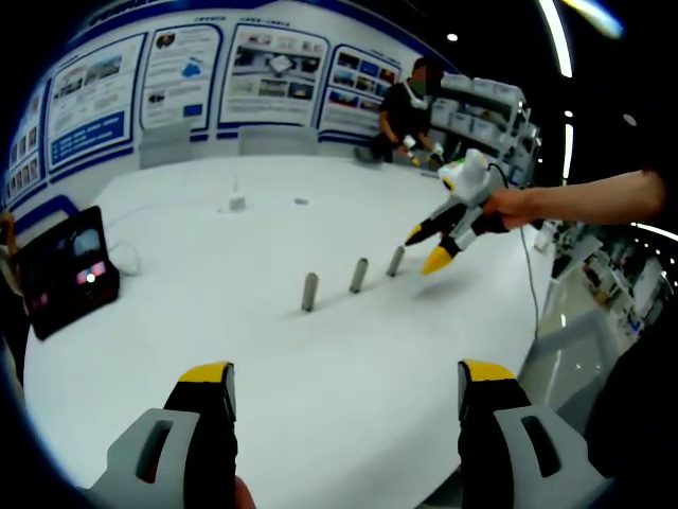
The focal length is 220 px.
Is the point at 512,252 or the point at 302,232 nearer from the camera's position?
the point at 302,232

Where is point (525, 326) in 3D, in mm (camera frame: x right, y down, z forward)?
(378, 136, 334)

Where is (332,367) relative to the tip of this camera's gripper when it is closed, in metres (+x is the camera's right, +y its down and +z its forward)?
(-0.015, 0.059, 0.112)

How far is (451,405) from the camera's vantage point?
201 millimetres

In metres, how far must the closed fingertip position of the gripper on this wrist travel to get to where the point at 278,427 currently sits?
0.123

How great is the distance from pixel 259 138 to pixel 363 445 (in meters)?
1.138

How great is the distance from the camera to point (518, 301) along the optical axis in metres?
0.400

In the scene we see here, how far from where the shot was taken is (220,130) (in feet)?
5.095

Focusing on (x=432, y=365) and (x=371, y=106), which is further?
(x=371, y=106)

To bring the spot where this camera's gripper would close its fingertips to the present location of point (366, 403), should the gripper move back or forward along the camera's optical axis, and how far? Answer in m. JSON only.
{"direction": "forward", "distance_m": 0.082}

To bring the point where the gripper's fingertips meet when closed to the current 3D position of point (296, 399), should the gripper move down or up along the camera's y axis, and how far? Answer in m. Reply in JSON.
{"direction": "down", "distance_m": 0.078}

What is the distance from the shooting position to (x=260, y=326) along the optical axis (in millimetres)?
250

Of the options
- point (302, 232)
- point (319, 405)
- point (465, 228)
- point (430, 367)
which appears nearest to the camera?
point (319, 405)

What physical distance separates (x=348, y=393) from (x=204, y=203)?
51.4cm

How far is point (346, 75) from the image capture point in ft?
5.866

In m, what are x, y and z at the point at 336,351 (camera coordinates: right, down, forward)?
(-0.007, 0.105, 0.245)

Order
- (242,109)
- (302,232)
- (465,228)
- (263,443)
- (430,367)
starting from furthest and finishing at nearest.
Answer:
(242,109) > (302,232) > (465,228) > (430,367) > (263,443)

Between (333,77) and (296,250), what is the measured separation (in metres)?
2.284

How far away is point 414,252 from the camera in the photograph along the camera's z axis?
467 millimetres

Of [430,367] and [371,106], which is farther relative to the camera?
[371,106]

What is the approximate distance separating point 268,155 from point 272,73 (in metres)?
1.287

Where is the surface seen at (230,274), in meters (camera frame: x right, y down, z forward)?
(-0.167, 0.021, 0.305)

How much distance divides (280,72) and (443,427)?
94.08 inches

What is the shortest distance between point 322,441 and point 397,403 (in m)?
0.090

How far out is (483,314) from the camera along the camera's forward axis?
345mm

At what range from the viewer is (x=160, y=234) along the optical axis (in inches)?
13.19

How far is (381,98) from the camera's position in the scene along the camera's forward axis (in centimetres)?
216.2
